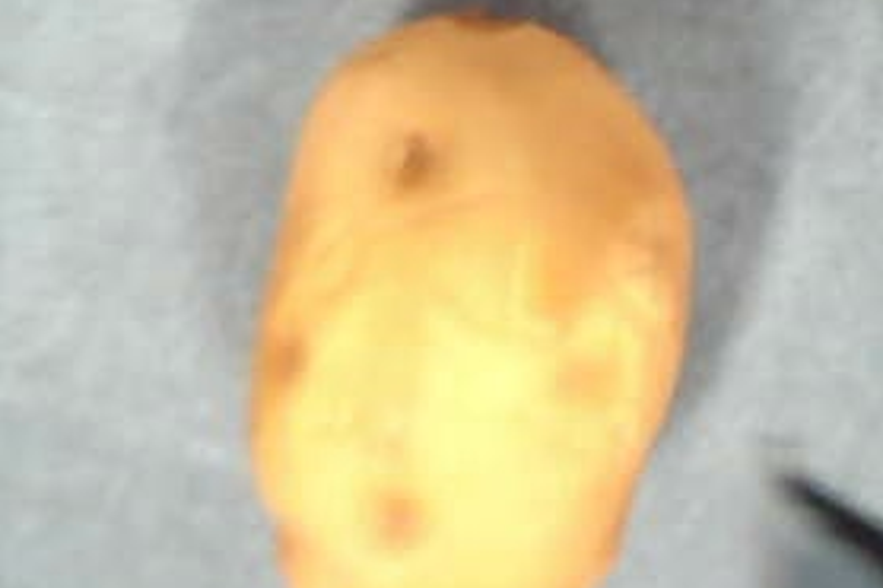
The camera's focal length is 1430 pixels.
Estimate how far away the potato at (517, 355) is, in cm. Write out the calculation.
Actual size ~ 5.8 cm
Edge pixels: (263, 301), (670, 388)
Size in the image = sqrt((670 - 263)**2 + (388 - 301)**2) = 416 px
Depth = focal length * actual size / size in the image = 1430 * 5.8 / 416 = 19.9 cm
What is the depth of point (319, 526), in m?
0.20
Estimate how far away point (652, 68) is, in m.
0.23
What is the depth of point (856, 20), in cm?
21.8
